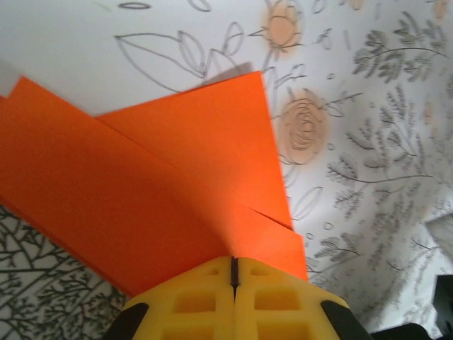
Horizontal alignment with the layered paper at (163,184) requires moving which way, left or right?
Left.

Give the depth of the layered paper at (163,184) relative to the camera. Measure in m.
0.079 m.

